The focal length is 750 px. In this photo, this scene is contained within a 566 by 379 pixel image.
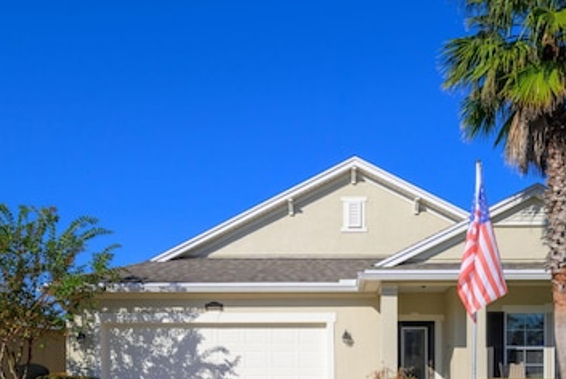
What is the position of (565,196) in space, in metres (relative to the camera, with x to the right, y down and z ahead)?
(4.91, 0.13, 12.77)

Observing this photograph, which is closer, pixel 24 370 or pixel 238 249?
pixel 24 370

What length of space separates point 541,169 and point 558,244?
70.0 inches

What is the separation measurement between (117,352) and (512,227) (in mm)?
8878

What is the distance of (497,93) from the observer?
42.5 feet

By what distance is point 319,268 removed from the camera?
56.8ft

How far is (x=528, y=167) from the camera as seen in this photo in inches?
544

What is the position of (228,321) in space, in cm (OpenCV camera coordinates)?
(-116, 284, 1649)

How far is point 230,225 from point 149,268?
2302 mm

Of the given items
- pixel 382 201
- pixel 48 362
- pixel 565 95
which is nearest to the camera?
pixel 565 95

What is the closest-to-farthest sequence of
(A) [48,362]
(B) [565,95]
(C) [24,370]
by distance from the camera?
(B) [565,95]
(C) [24,370]
(A) [48,362]

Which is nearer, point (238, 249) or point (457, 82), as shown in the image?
point (457, 82)

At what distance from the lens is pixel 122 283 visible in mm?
16394

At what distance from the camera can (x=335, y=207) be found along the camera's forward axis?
62.7 feet

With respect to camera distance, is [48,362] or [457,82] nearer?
[457,82]

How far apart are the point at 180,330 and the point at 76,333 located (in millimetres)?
2305

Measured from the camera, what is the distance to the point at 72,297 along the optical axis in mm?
15214

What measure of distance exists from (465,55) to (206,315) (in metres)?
7.84

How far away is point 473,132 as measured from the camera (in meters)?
14.3

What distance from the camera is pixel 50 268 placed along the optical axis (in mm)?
14720

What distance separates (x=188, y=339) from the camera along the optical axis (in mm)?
16636

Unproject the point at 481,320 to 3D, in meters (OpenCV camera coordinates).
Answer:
(4.12, 2.70, 15.42)

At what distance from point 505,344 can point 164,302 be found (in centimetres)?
737
